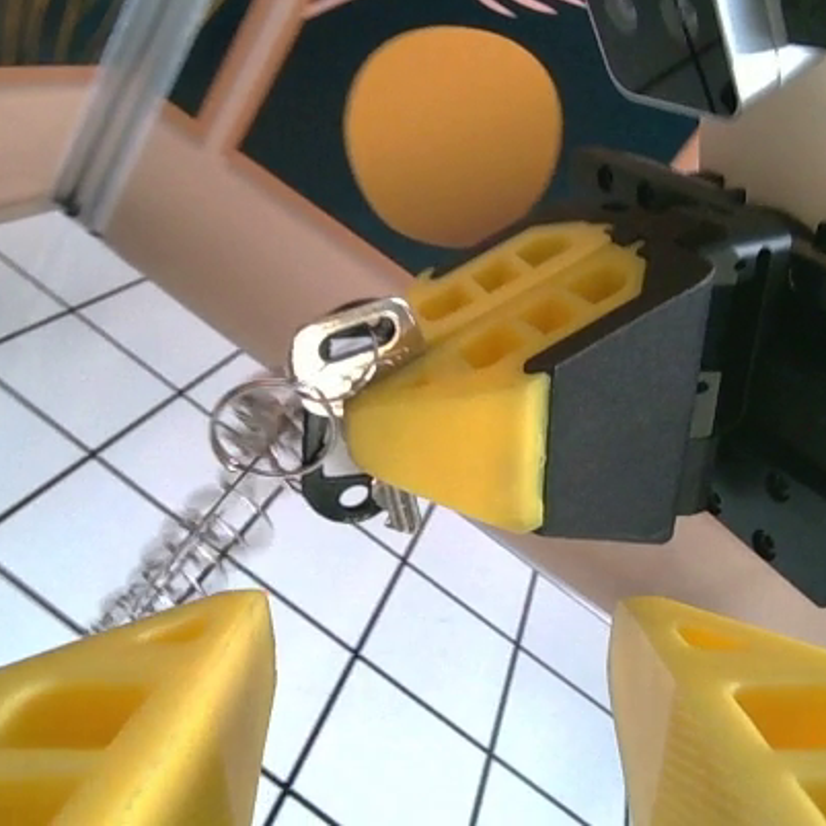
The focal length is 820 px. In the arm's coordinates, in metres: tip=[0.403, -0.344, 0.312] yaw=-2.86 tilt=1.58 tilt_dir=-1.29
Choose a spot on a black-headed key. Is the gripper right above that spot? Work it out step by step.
Black-headed key: at (338, 494)
Spot straight below the gripper: below the image
Offset right in the image: about -0.002 m
Offset up in the image: about 0.065 m
Image right, in the arm's axes = (cos(yaw), sin(yaw)) = (cos(-2.86), sin(-2.86)) = (-0.961, -0.278)
Image up, in the arm's axes = (-sin(yaw), cos(yaw)) = (0.278, -0.961)
Move = offset right * image right + offset up * image up = -0.002 * (-0.961, -0.278) + 0.065 * (0.278, -0.961) = (0.020, -0.062) m
New position = tip + move = (0.403, -0.344) + (0.020, -0.062) = (0.423, -0.406) m
Length of the move = sqrt(0.020^2 + (-0.062)^2) = 0.065 m
Lined up (within 0.02 m)? 0.065 >= 0.02, so no
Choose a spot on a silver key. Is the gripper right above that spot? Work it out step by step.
Silver key: at (354, 344)
Spot straight below the gripper: below the image
Offset right in the image: about -0.015 m
Offset up in the image: about 0.066 m
Image right, in the arm's axes = (cos(yaw), sin(yaw)) = (cos(-2.86), sin(-2.86)) = (-0.961, -0.278)
Image up, in the arm's axes = (-sin(yaw), cos(yaw)) = (0.278, -0.961)
Move = offset right * image right + offset up * image up = -0.015 * (-0.961, -0.278) + 0.066 * (0.278, -0.961) = (0.033, -0.059) m
New position = tip + move = (0.403, -0.344) + (0.033, -0.059) = (0.436, -0.403) m
Length of the move = sqrt(0.033^2 + (-0.059)^2) = 0.068 m
Lined up (within 0.02 m)? 0.068 >= 0.02, so no
